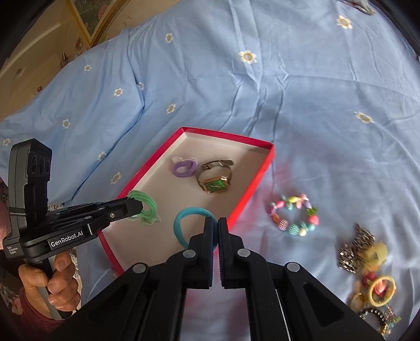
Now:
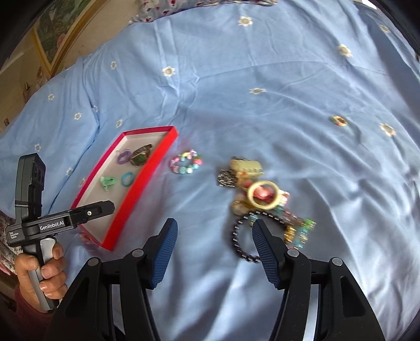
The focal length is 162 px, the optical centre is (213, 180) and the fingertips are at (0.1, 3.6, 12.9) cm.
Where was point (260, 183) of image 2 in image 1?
[383, 278]
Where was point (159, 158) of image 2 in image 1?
[251, 191]
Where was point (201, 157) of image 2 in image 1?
[317, 212]
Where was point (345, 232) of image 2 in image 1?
out of view
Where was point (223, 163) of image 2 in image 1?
[346, 232]
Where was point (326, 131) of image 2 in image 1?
out of view
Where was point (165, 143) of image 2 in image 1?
[261, 168]
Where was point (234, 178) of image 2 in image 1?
[357, 261]
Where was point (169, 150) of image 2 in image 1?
[263, 179]
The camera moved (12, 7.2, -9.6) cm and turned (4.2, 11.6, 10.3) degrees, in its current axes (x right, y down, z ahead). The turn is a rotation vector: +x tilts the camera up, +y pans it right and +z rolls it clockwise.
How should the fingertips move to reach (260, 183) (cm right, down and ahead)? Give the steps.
In image 1: (383, 278)
Lens distortion: too large to triangulate
Depth by eye ≈ 19.4 cm
Right of the camera ≈ 5.8 cm
Down from the camera ≈ 0.4 cm
From the fingertips = (right, down, depth) − fingertips = (5.8, 0.4, 19.4) − (0.1, 3.6, 12.9) = (5.7, -3.2, 6.5) cm
Between the fingers? no
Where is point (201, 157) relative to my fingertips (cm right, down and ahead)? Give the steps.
In image 1: (317, 212)
Lens distortion: too large to triangulate
Depth by eye ≈ 28.6 cm
Right of the camera = (x − centre x) × depth ÷ focal length = (201 − 213) × 28.6 ÷ 162 = -2.1 cm
Down from the camera = (y − centre y) × depth ÷ focal length = (157 − 180) × 28.6 ÷ 162 = -4.1 cm
From the fingertips = (right, down, depth) − fingertips = (-2.1, -4.1, 28.6) − (0.1, 3.6, 12.9) = (-2.2, -7.7, 15.7) cm
Between the fingers? no
